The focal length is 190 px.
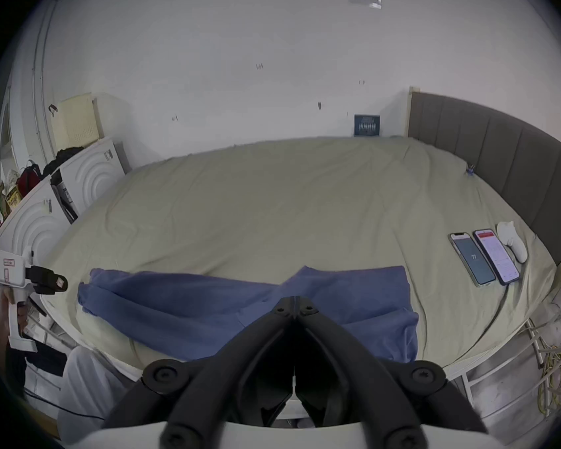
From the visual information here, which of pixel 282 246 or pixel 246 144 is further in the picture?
pixel 246 144

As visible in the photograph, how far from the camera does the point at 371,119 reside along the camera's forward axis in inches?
38.93

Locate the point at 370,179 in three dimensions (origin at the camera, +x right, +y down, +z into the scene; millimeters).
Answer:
(275, -138, 519)

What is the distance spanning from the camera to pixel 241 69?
0.861 metres

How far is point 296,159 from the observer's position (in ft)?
2.338

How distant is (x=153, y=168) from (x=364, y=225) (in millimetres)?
1236

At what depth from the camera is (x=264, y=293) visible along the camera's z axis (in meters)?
0.284

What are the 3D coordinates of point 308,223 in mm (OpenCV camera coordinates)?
(62, -2, 403)

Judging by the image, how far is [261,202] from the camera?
0.492 m

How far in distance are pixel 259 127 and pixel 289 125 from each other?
0.194 metres

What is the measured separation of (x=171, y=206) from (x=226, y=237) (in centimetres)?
29.2

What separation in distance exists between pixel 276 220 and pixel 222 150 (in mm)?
779

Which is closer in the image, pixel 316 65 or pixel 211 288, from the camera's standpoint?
pixel 211 288

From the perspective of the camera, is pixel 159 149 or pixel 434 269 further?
pixel 159 149

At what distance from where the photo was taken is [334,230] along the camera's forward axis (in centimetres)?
37.8

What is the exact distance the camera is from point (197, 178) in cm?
70.6

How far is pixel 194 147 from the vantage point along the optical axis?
1.181 metres

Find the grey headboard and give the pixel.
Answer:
[512,167]
